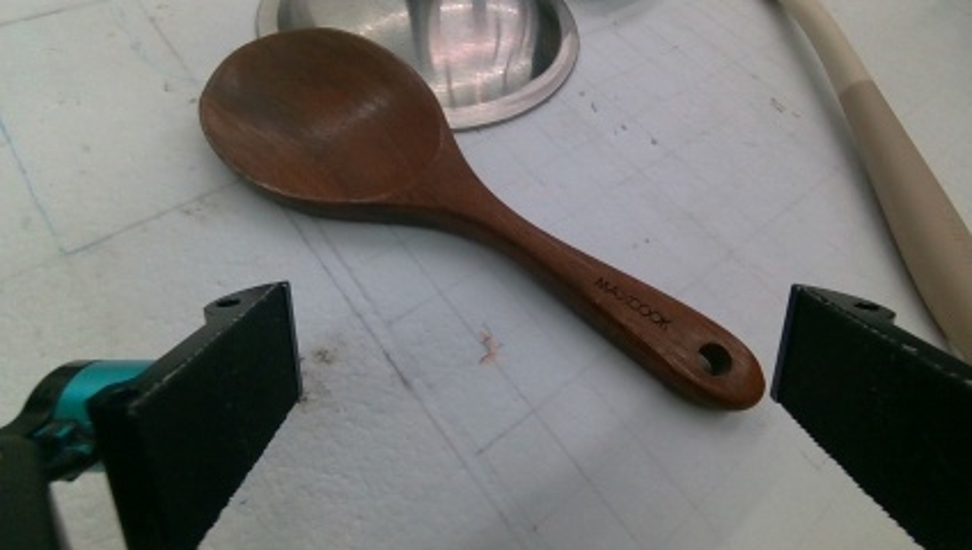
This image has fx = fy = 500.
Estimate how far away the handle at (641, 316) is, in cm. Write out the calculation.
Real size ≈ 12.2 cm
Endpoints: (425, 182), (761, 391)
Apparent size = √((761 − 425)² + (391 − 182)²) = 396 px
Distance = focal length × real size / apparent size = 500 × 12.2 / 396 = 15.4 cm
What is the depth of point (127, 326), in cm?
14.4
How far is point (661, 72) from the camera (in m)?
0.236
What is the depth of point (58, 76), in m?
0.191
